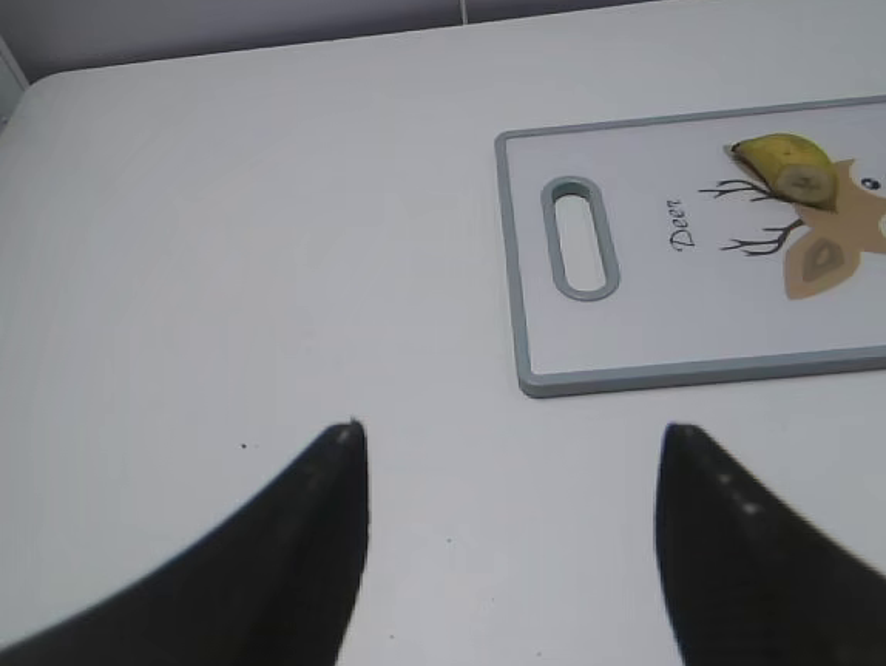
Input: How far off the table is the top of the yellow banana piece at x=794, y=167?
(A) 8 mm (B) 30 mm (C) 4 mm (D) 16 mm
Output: (B) 30 mm
